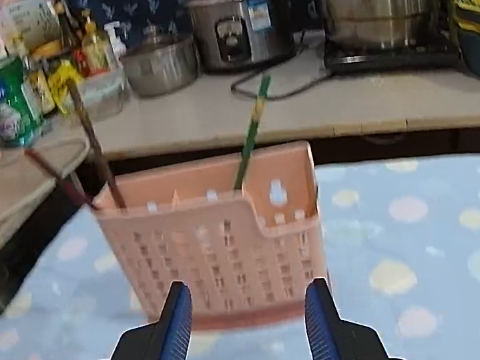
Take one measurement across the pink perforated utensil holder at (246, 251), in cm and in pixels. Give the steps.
Physical span ≈ 15.4 cm
Edges: (199, 161), (230, 324)
Span in pixels = sqrt((230 - 199)^2 + (324 - 161)^2) = 166 px
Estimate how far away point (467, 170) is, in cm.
50.9
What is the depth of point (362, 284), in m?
0.393
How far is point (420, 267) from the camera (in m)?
0.391
